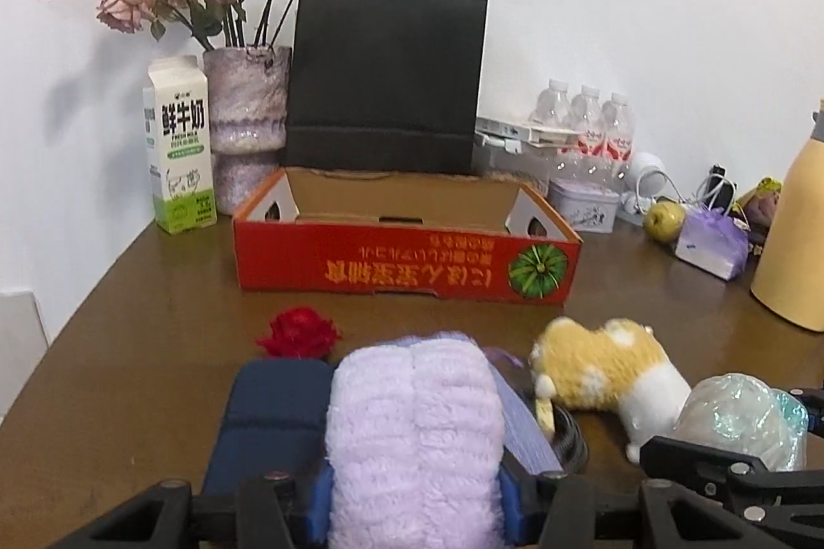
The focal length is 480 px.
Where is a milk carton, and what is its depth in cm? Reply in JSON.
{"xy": [178, 93], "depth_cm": 47.5}
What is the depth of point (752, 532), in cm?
6.5
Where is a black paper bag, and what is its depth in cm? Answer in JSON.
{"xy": [387, 67], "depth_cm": 55.2}
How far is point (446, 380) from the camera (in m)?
0.138
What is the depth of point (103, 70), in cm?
54.9
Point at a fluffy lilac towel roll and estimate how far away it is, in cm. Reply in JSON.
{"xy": [415, 418], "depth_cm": 12.9}
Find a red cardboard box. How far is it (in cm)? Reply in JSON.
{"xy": [451, 237], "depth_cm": 41.6}
